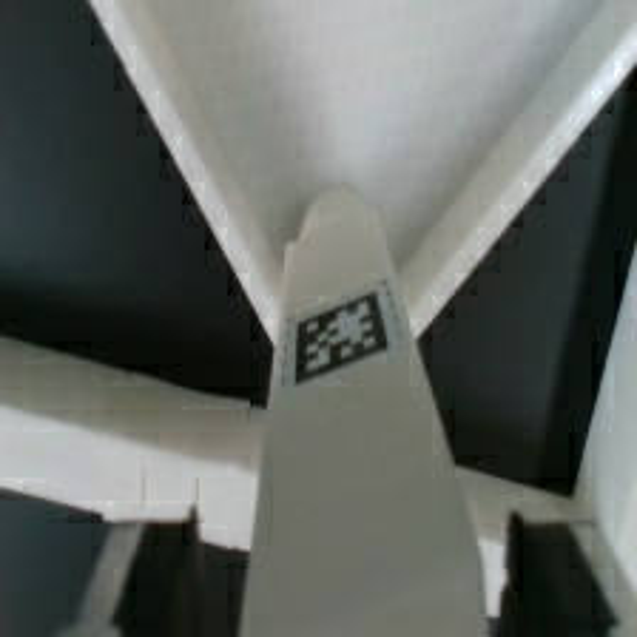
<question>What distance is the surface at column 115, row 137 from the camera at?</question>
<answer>177 mm or so.</answer>
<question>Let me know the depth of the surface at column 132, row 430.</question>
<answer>Depth: 173 mm.</answer>
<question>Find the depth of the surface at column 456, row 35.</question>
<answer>167 mm or so.</answer>
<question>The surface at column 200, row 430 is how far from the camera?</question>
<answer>About 181 mm.</answer>
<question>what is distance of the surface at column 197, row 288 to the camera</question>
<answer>It's roughly 190 mm from the lens.</answer>
